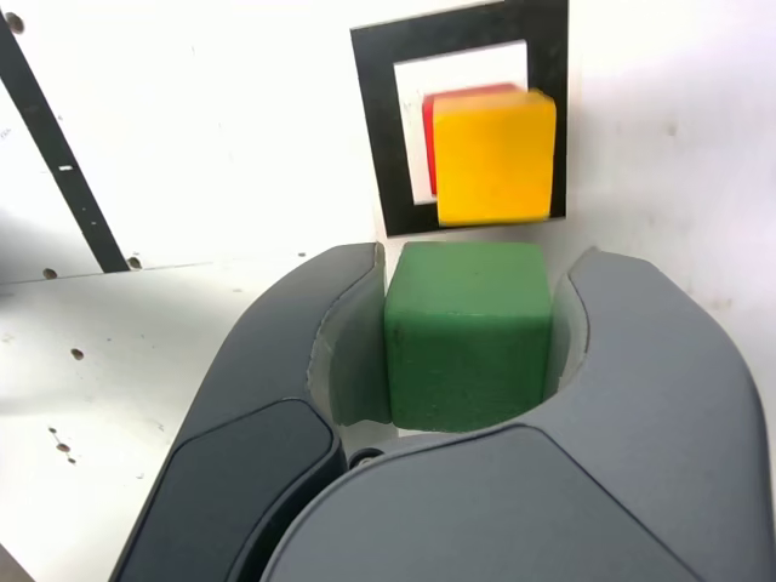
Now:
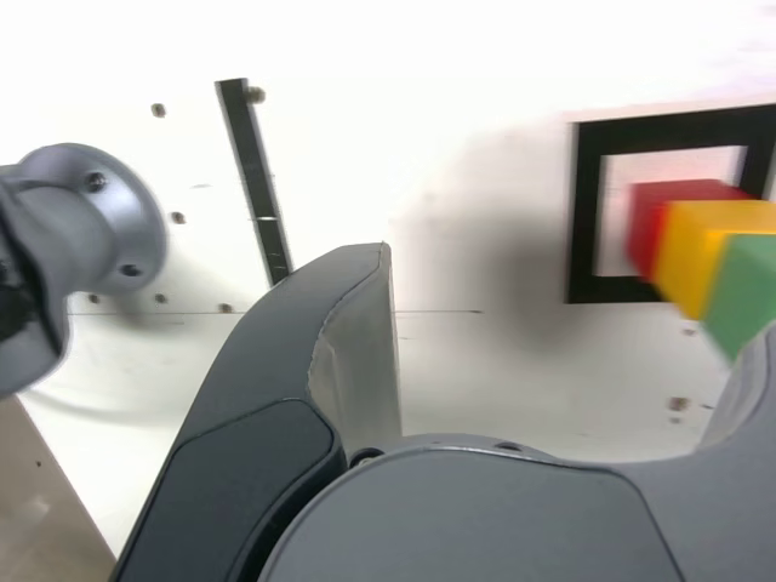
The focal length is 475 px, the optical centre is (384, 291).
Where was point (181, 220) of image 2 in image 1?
out of view
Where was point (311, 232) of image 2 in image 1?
[113, 180]
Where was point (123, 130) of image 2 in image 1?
out of view
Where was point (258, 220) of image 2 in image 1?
[56, 170]
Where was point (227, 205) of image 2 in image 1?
[20, 156]
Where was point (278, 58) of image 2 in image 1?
out of view
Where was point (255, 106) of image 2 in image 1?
[17, 36]
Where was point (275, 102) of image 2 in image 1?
[36, 31]
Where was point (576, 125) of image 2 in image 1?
[350, 33]
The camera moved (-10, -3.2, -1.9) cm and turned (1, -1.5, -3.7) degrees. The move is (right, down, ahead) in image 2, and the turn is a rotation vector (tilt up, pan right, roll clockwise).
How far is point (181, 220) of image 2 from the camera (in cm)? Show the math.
Same point in image 1: out of view, so can't triangulate
Depth by eye ≈ 31.0 cm
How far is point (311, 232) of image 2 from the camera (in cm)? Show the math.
Same point in image 1: (113, 180)
Lens distortion: small
With the camera's turn undone = (113, 180) rotated by (-1, 1.5, 3.7) degrees = (138, 174)
Shift in x = 138 − 311 = -173 px
Pixels from centre = 138 − 384 = -246 px
Depth = (focal length × move right − pixels from centre × move ahead) ÷ shift = (475 × (-10) − (-246) × (-1.9)) ÷ (-173) = (-4750 − 467.4) ÷ (-173) = -5217.4 ÷ (-173) = 30.2 cm
